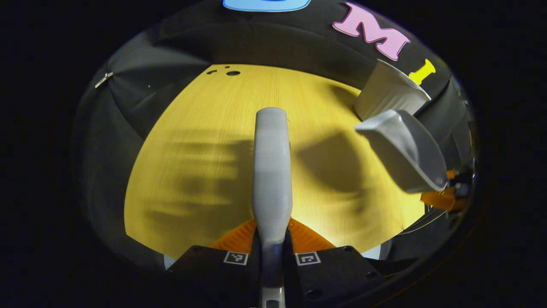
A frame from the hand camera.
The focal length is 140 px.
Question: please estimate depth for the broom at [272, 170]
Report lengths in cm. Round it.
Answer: around 11 cm

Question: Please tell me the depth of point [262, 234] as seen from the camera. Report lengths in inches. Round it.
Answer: around 4 in

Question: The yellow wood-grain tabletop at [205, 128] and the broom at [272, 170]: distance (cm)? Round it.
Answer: around 24 cm

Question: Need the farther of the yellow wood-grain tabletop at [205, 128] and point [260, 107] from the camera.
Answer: point [260, 107]

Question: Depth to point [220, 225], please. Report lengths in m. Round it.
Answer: around 0.18 m

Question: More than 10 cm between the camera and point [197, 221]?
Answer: yes

